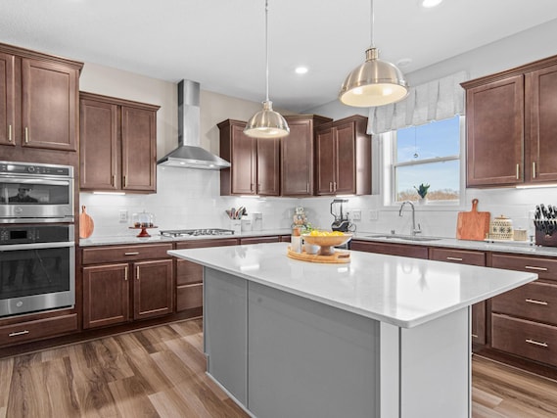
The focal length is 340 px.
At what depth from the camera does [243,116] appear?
16.2 feet

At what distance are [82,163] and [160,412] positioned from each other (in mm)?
2483

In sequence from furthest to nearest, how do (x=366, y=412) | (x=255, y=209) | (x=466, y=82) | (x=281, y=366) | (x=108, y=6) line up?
1. (x=255, y=209)
2. (x=466, y=82)
3. (x=108, y=6)
4. (x=281, y=366)
5. (x=366, y=412)

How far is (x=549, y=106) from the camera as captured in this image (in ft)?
8.83

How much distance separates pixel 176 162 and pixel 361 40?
7.54ft

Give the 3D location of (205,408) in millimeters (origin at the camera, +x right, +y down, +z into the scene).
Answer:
(-447, 1215, 2084)

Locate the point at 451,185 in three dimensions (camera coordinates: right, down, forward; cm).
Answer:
(188, -26, 376)

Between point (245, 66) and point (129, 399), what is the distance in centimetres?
332

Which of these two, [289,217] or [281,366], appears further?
[289,217]

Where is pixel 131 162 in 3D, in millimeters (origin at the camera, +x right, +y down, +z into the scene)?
(-1585, -497, 3685)

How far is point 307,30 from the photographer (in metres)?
3.08

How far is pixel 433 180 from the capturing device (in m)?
3.94

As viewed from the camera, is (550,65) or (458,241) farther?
(458,241)

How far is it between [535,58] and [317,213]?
3.10m

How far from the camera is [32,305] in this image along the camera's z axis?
9.47 feet

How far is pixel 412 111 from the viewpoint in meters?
3.96

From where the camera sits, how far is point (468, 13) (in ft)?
9.22

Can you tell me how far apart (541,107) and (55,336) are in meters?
4.46

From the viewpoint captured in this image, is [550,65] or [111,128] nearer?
[550,65]

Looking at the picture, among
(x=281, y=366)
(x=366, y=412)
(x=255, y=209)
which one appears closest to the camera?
(x=366, y=412)

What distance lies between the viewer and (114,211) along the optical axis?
3.83 meters

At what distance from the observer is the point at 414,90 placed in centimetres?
394

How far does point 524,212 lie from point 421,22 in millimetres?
1924
